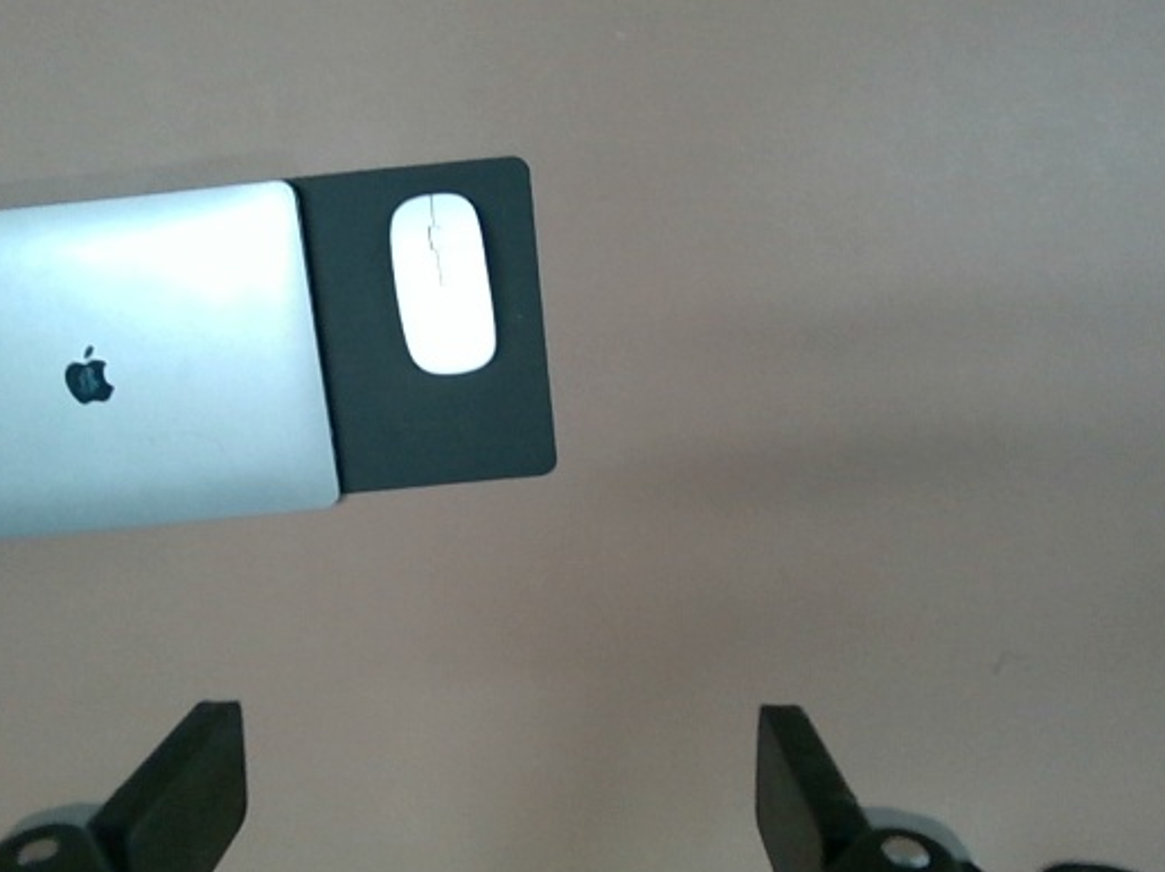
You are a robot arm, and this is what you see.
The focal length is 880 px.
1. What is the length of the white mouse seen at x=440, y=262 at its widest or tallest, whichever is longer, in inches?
4.5 in.
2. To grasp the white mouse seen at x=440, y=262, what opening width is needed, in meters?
0.057 m.
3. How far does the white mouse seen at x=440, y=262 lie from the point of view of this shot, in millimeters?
553 mm.
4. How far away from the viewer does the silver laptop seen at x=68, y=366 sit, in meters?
0.557 m.
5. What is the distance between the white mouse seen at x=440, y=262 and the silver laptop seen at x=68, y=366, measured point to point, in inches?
9.8 in.
